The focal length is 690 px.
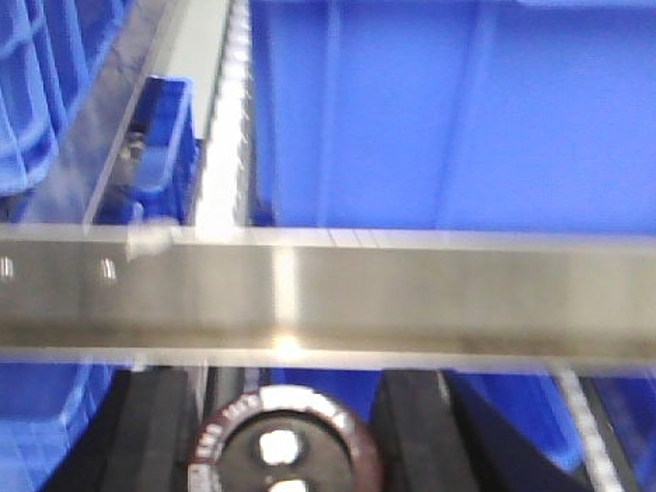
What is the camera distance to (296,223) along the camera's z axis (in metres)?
0.402

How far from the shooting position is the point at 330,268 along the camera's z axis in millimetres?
397

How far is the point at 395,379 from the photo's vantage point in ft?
0.366

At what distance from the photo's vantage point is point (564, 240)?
0.404 meters

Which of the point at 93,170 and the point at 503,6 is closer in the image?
the point at 503,6

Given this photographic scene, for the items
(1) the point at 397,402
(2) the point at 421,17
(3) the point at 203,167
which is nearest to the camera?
(1) the point at 397,402

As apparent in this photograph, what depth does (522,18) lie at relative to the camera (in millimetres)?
319

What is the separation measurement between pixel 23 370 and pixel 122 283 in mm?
591

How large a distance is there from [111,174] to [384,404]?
0.403m

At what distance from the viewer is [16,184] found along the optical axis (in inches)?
15.91

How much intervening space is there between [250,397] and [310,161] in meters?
0.261

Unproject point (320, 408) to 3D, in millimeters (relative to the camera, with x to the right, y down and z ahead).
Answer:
(-1, 24, 105)

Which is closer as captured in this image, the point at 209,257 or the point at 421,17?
the point at 421,17

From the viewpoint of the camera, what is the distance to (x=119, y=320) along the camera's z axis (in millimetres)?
397

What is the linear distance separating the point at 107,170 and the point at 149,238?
0.375 ft

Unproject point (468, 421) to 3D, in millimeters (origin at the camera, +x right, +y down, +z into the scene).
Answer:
(19, 24, 99)

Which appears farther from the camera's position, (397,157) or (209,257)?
(209,257)

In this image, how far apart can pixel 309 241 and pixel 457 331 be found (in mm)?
105

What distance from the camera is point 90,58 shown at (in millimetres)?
468

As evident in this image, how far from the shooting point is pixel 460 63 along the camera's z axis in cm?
32.3

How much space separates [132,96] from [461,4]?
30.1 centimetres

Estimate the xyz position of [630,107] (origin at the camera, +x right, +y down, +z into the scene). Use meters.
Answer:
(0.142, -0.066, 0.342)

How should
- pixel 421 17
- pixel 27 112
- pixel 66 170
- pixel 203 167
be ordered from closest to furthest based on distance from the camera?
1. pixel 421 17
2. pixel 27 112
3. pixel 66 170
4. pixel 203 167
